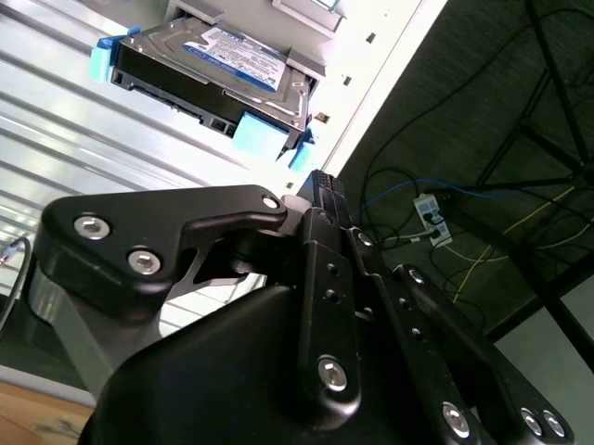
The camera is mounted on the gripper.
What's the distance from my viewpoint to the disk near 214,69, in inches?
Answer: Looks like 8.0 inches.
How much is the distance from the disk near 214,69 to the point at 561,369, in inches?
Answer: I get 67.1 inches.
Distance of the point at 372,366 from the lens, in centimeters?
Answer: I'd estimate 8.0 centimeters.
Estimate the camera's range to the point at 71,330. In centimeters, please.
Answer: Looks like 7.1 centimeters.
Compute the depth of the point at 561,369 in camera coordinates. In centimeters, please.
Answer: The depth is 137.6 centimeters.
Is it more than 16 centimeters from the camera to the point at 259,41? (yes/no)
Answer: Yes
